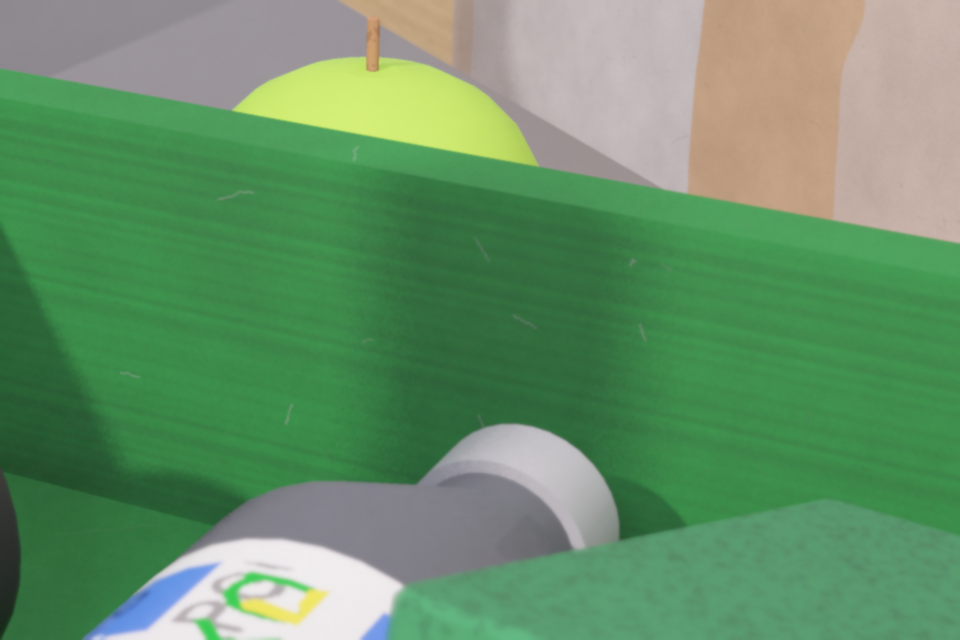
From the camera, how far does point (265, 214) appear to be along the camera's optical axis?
0.360m

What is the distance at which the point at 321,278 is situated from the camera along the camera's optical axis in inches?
14.17

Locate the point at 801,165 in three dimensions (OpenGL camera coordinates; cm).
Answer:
(11.5, 5.5, -79.3)

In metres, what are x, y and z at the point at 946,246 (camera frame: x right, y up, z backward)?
(0.069, 0.011, -0.327)

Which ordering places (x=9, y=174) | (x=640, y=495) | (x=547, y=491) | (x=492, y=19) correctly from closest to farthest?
(x=547, y=491) → (x=640, y=495) → (x=9, y=174) → (x=492, y=19)

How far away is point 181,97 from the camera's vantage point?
2.024ft

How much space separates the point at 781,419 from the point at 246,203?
3.70 inches

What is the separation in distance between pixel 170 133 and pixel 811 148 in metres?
0.458

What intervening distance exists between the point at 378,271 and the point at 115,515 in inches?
2.86

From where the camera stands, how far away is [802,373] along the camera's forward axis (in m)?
0.331

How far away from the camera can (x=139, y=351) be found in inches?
14.97

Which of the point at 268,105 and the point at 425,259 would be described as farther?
the point at 268,105

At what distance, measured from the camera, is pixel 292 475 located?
0.377 meters

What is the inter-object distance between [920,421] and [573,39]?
605 millimetres

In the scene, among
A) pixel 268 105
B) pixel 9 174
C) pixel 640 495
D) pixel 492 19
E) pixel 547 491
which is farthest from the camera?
pixel 492 19

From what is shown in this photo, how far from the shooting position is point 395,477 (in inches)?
14.50

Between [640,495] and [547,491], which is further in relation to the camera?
[640,495]

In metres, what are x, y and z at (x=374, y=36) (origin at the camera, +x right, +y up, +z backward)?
(-0.020, 0.054, -0.420)

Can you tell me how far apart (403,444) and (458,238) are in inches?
1.54

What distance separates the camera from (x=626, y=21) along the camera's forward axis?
0.878 metres

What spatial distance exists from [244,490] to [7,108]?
7.7 cm

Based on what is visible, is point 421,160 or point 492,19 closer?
point 421,160

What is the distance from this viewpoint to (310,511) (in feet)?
0.892
